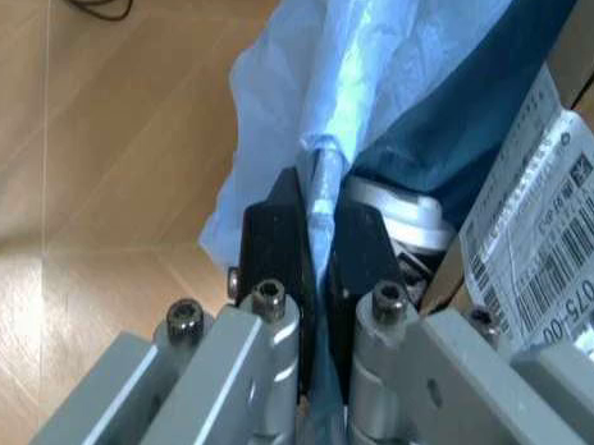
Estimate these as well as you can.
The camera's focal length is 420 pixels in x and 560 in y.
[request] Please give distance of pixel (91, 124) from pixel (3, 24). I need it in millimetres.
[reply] roughly 228 mm
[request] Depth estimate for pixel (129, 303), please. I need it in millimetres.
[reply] Its depth is about 770 mm.
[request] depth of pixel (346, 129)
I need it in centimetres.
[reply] That's 9.6 cm.
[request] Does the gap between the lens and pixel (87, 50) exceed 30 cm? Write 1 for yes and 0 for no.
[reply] 1
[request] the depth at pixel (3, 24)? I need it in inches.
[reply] That's 30.0 in.
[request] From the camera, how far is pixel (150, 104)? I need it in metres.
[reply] It's roughly 0.840 m from the lens.
